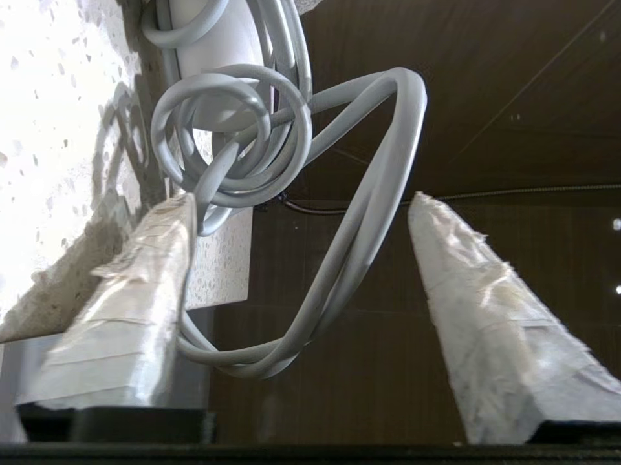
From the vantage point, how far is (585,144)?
0.725 meters

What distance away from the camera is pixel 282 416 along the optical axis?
3.797 ft

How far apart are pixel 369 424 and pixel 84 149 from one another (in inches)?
47.54

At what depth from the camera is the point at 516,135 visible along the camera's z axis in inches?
27.41

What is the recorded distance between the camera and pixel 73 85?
9.7 centimetres

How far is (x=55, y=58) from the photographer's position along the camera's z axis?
0.091 metres

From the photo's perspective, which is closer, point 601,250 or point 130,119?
point 130,119

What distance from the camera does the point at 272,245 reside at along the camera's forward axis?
4.008ft

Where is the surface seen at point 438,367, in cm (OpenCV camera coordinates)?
(34.9, 37.4, 118.1)

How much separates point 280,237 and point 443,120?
66.8cm

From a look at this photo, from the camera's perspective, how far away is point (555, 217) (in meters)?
1.220

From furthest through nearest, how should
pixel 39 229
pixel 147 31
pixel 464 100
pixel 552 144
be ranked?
pixel 552 144 > pixel 464 100 > pixel 147 31 > pixel 39 229

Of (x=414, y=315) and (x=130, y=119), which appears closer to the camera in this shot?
(x=130, y=119)

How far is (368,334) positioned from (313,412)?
0.874 feet

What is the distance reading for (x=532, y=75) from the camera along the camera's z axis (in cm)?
52.3

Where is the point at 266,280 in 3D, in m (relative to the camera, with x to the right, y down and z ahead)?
(-0.132, 0.140, 1.209)

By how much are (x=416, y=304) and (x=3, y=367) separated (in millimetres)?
1013

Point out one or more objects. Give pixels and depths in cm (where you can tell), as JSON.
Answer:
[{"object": "looped cord", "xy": [244, 148]}, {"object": "hair dryer", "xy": [217, 59], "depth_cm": 13.0}]
